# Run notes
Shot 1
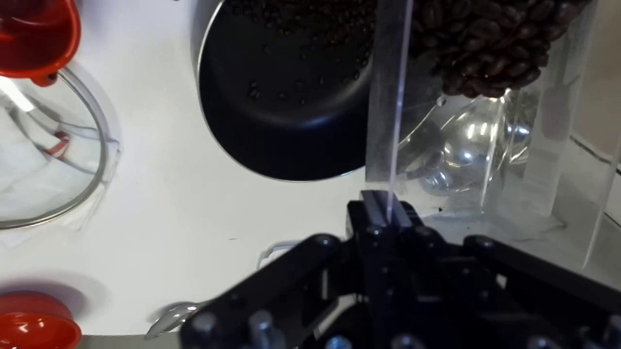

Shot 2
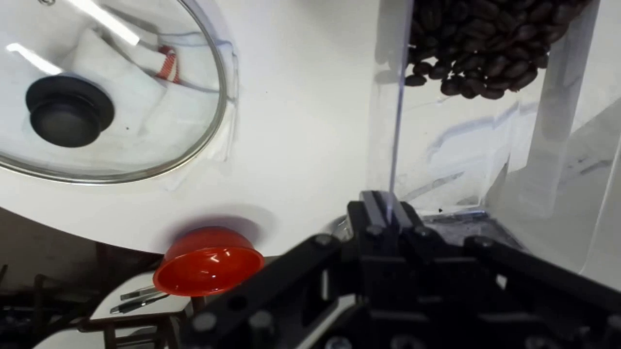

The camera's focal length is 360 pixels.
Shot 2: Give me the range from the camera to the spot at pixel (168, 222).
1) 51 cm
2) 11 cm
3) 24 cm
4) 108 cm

1

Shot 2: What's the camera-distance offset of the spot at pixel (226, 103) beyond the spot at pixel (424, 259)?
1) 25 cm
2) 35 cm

1

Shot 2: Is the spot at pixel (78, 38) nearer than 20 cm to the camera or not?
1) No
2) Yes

1

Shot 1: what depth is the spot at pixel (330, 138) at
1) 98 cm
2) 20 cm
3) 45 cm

3

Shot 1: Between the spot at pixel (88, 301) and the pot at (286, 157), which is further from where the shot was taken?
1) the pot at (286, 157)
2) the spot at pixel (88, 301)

2

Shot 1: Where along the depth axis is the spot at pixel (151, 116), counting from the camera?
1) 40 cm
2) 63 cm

1

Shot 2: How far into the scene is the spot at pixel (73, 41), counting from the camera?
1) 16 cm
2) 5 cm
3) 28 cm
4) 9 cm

3

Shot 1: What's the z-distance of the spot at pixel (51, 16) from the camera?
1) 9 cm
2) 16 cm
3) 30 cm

3

